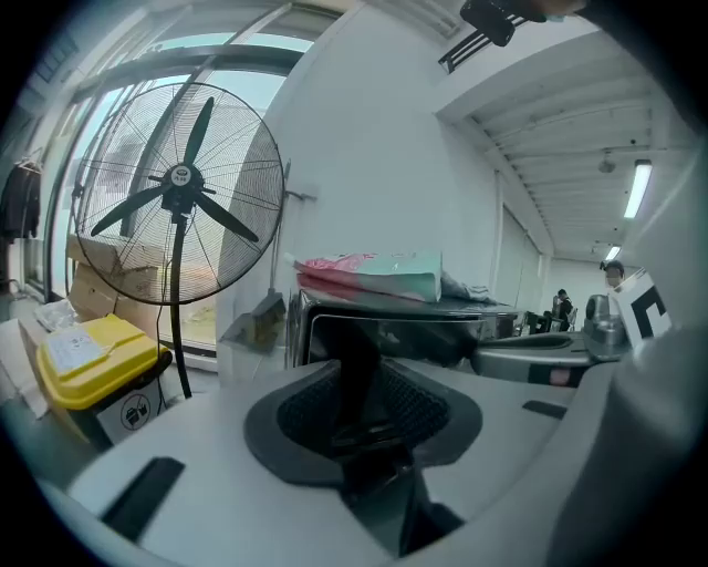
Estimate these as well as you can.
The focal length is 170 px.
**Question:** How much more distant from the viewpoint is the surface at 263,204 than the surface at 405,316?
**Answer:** It's 44.7 cm deeper.

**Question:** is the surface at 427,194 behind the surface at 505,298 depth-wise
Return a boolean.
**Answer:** false

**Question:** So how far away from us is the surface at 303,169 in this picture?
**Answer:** It's roughly 72.0 cm from the lens.

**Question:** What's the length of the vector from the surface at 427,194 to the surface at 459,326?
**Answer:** Around 117.7 cm.

